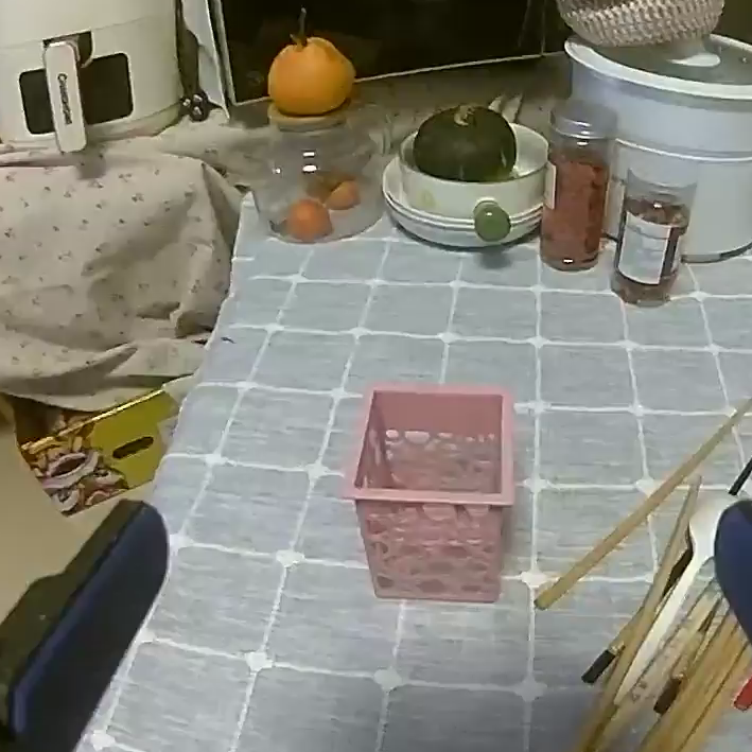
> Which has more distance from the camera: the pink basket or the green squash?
the green squash
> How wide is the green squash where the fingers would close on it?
about 9.9 cm
